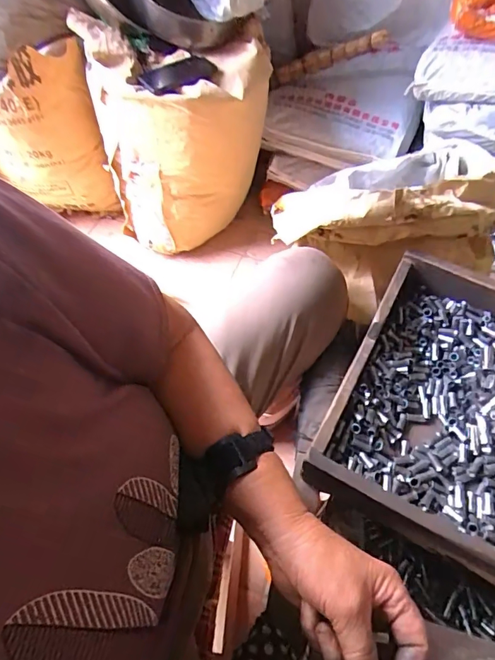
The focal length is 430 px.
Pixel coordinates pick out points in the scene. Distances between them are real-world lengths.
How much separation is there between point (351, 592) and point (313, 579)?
0.089 ft

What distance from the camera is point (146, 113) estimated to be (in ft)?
2.831

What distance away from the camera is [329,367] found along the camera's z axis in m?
0.629

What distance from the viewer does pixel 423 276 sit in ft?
2.092

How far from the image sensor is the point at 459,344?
1.997 feet

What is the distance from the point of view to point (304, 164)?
1193 millimetres

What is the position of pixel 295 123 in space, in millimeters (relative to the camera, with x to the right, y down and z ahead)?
(121, -525, 1116)

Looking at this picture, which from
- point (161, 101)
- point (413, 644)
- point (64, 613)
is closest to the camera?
point (64, 613)

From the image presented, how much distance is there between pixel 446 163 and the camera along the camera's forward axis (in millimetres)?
839

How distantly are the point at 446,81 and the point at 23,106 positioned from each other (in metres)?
0.896

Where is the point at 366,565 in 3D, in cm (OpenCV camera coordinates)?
(8.8, 17.5, 31.6)

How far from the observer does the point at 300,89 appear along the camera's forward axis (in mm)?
1160

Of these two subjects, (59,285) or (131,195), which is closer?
(59,285)

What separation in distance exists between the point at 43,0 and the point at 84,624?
3.088 ft

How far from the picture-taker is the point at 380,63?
3.952ft

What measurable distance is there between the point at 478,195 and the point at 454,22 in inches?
19.73

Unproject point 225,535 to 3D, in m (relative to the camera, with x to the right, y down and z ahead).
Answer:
(-0.029, 0.277, 0.578)

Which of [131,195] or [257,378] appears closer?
[257,378]

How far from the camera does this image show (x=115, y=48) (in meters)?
0.807

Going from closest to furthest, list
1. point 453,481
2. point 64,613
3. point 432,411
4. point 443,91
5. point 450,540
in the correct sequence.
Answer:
point 64,613 < point 450,540 < point 453,481 < point 432,411 < point 443,91

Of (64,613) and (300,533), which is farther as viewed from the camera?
(300,533)

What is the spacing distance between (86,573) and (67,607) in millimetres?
20

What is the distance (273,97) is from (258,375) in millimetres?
893
